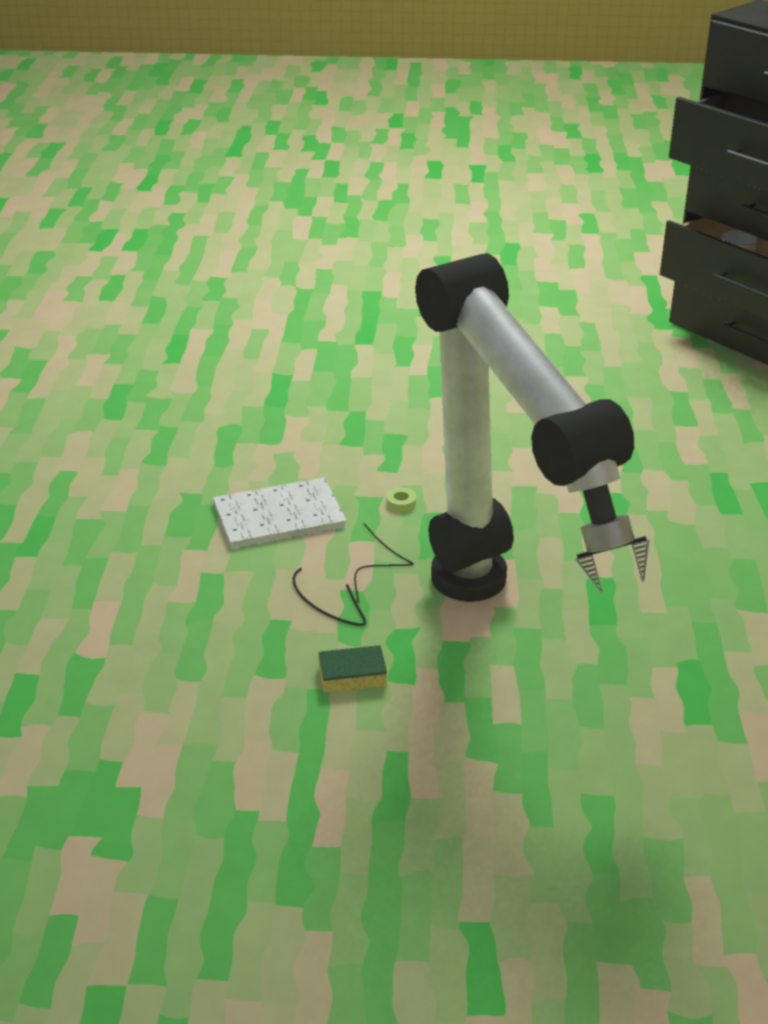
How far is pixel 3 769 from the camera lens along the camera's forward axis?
2180 millimetres

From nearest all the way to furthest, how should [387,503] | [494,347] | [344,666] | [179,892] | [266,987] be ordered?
[266,987] → [179,892] → [494,347] → [344,666] → [387,503]

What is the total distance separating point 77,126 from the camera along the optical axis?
459.8cm

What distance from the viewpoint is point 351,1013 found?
1.82 m

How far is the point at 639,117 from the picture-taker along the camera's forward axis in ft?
15.36

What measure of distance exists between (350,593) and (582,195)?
6.701 ft

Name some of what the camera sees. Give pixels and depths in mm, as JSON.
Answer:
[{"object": "sponge", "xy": [352, 668], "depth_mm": 2328}]

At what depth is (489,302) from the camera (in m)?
2.23

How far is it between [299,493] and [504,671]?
0.65 m

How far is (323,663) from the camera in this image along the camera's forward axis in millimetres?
2338

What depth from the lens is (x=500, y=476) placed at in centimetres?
287.0

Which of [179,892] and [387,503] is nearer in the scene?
[179,892]

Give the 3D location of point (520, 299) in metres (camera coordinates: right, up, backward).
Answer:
(0.357, 0.556, -3.547)

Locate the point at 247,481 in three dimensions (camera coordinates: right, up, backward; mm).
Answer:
(-287, 64, -2853)

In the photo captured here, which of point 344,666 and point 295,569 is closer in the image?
point 344,666

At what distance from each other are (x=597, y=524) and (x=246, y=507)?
0.88 metres

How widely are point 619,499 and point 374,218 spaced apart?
60.11 inches

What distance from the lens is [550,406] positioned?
6.949 ft
